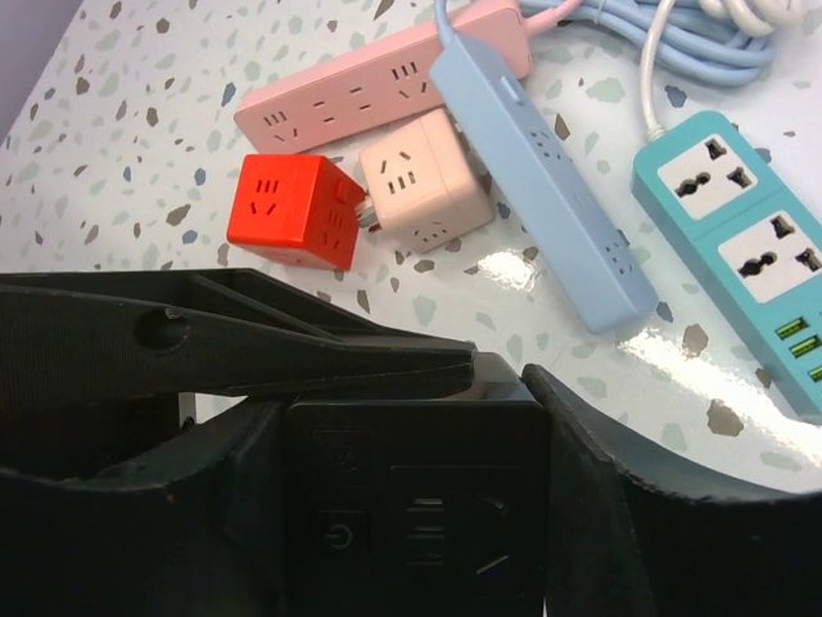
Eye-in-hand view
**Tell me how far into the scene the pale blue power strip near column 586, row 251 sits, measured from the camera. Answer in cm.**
Approx. 24.0 cm

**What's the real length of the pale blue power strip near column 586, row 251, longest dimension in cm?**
Approx. 17.2 cm

